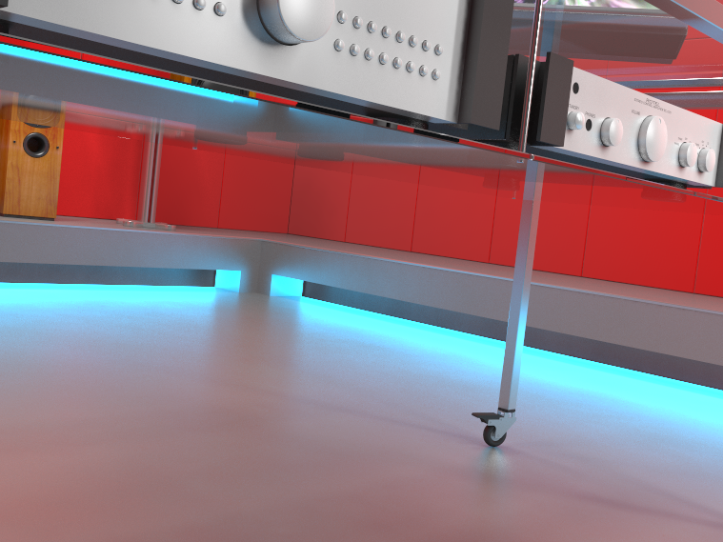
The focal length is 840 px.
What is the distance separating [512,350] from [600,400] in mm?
710

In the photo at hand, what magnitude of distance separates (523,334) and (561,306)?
1.21 metres

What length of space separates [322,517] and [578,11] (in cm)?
73

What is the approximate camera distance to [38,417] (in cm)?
150

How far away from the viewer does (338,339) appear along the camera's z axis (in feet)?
9.10

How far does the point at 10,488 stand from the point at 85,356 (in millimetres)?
944

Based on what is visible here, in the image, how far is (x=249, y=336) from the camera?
2.64 metres

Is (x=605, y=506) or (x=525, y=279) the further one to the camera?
(x=525, y=279)

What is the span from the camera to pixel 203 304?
130 inches

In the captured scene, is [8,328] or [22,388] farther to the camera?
[8,328]

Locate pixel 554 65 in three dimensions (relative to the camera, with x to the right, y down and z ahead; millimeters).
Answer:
(167, -178, 724)

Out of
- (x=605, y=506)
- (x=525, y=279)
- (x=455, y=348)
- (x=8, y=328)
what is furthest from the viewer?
(x=455, y=348)

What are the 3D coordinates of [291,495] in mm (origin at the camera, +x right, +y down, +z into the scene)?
(-102, 326, 1231)

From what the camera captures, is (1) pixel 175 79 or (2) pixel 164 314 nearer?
(1) pixel 175 79

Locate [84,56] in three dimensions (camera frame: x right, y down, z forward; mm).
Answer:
(-134, -104, 412)

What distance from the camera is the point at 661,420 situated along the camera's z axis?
2032mm

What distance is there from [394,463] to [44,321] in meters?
1.47

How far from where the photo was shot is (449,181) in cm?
118

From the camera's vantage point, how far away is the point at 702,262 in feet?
10.6

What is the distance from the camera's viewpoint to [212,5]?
50cm

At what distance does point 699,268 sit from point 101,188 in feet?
9.13

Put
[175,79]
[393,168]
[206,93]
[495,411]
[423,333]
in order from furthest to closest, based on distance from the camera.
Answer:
[423,333]
[495,411]
[393,168]
[206,93]
[175,79]

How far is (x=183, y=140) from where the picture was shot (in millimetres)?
929
